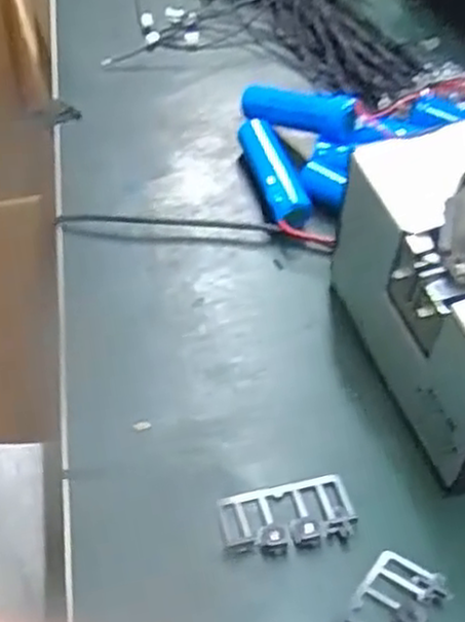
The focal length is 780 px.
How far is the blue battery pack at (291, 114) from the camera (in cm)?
40.5
